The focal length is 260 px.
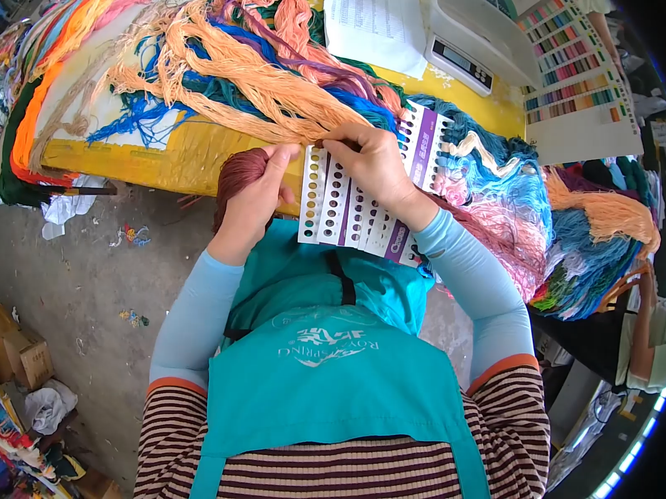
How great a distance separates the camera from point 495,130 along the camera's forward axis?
402mm

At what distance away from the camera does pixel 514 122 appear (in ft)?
1.36

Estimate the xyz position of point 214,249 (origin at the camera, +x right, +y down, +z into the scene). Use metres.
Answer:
(-0.130, 0.000, 0.263)

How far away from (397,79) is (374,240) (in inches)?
11.08

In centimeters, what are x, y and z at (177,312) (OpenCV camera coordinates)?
(-18.9, 7.9, 26.7)

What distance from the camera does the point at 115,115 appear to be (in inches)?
10.86

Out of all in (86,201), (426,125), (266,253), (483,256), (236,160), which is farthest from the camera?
(86,201)

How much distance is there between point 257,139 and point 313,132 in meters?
0.09

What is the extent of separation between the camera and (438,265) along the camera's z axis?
31.8 centimetres

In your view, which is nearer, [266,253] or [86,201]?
[266,253]

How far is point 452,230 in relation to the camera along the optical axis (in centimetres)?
29.0

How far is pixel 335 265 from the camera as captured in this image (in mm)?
545

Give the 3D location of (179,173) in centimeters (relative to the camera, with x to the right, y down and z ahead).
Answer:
(-22.0, -11.2, 31.4)

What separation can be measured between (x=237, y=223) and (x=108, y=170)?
28.1 centimetres

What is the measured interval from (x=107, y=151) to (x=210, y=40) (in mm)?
258

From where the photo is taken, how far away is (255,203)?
26.5 centimetres

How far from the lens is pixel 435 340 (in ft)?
3.92

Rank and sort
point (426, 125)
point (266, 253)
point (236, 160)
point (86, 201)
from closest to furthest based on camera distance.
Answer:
point (236, 160)
point (426, 125)
point (266, 253)
point (86, 201)

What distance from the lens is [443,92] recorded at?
1.242ft

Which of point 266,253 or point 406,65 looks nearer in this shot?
point 406,65

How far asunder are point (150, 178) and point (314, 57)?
31.6 centimetres

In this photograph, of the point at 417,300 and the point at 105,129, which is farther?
the point at 417,300

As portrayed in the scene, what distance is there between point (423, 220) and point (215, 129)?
0.31 metres
